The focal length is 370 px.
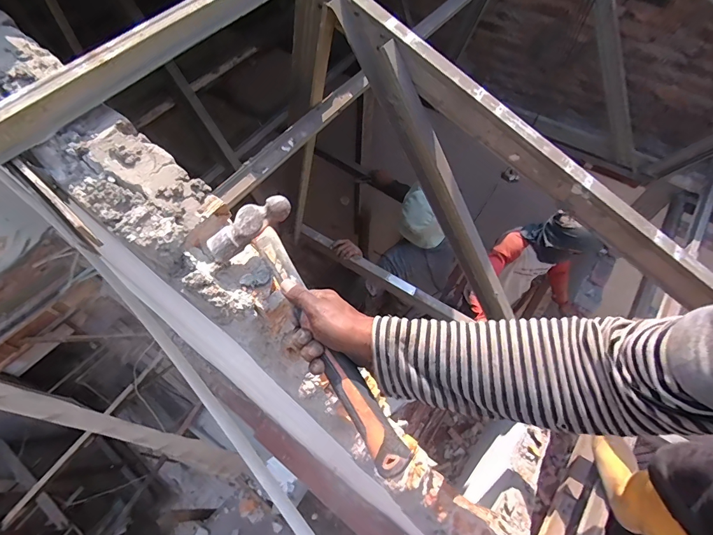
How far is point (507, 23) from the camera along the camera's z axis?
1996 millimetres

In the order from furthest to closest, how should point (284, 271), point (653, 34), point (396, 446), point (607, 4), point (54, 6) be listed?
point (653, 34), point (607, 4), point (54, 6), point (284, 271), point (396, 446)

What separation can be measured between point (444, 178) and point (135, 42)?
619mm

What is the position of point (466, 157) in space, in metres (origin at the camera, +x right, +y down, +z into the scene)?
(0.447, -0.447, 1.522)

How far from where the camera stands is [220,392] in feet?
7.045

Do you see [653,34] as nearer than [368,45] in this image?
No

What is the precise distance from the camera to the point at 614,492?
3.281 feet

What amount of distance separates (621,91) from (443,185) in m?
1.587

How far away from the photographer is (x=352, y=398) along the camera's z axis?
0.412 metres

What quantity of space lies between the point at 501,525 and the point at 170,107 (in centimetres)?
221.2

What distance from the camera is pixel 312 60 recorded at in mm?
846

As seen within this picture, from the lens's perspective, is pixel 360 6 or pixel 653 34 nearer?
pixel 360 6

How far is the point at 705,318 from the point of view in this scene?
27.4 centimetres

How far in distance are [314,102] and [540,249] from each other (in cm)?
114.5

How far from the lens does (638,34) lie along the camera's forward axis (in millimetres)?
1813

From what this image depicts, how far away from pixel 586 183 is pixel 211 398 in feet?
3.425

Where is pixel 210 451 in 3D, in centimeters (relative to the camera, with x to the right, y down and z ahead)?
(-78.3, 98.7, 200.5)

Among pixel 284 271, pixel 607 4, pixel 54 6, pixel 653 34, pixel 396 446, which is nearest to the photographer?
pixel 396 446

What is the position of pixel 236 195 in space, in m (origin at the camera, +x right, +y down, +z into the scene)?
(-0.271, -0.163, 0.846)

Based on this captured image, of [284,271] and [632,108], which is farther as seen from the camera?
[632,108]

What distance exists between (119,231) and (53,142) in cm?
14.8

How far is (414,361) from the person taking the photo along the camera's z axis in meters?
0.395

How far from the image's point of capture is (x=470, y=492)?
189.0 cm
